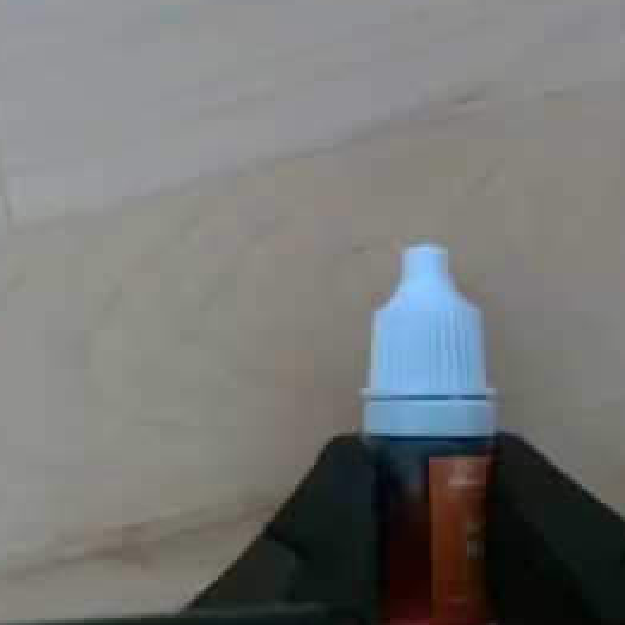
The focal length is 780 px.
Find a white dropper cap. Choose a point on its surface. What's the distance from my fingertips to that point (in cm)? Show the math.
Where the fingertips would meet: pixel (430, 464), depth ≈ 11.0 cm
White dropper cap: pixel (429, 346), depth ≈ 9.2 cm
Forward = object depth − fingertip depth = 9.2 − 11.0 = -1.8 cm
Right of the fingertips ≈ -0.2 cm
Down from the fingertips ≈ -1.7 cm
Straight-line distance = √(forward² + right² + down²) = √((-1.8)² + (-0.2)² + (-1.7)²) = 2.5 cm
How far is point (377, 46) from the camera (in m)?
0.102
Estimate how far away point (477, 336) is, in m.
0.095
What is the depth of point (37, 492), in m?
0.100
